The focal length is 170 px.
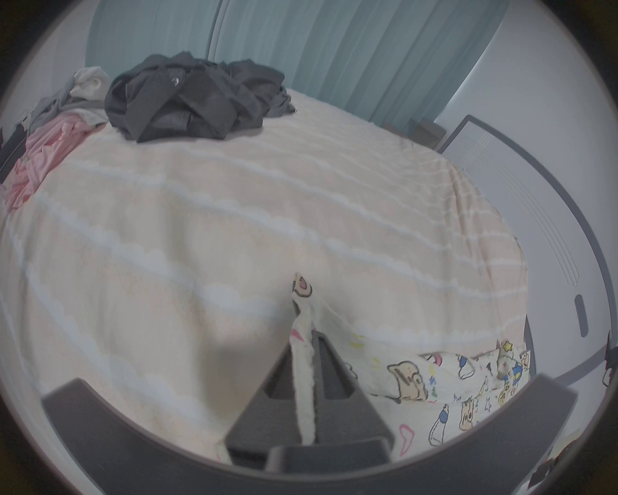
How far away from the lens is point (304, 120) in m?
0.388

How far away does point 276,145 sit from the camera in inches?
9.78

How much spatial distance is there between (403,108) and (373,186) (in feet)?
4.512

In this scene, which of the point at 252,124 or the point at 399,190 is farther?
the point at 399,190

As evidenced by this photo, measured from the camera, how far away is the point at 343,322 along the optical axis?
0.110 meters

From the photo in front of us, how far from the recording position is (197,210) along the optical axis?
131mm

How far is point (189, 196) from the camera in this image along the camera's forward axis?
0.136 m

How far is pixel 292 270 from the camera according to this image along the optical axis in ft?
0.436

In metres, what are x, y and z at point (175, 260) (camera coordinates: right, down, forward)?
(-0.095, 0.010, 0.101)

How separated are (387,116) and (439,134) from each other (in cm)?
43.2

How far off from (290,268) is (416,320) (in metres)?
0.142

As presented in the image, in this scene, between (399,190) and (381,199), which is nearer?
(381,199)

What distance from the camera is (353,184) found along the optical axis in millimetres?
251

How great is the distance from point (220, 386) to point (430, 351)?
18.8 centimetres

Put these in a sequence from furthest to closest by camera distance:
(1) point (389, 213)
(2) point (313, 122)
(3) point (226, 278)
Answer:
(2) point (313, 122)
(1) point (389, 213)
(3) point (226, 278)

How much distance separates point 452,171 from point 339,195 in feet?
1.905

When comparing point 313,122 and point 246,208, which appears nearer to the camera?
point 246,208

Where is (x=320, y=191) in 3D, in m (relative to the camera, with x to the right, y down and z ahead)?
(0.016, -0.072, 0.208)

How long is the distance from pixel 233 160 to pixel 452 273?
36.4 centimetres

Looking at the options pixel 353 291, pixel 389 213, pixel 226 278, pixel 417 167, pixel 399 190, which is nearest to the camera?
pixel 226 278

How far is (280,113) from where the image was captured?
0.337 metres

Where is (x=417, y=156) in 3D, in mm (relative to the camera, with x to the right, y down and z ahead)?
(456, -377, 560)

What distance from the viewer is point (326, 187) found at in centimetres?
22.0
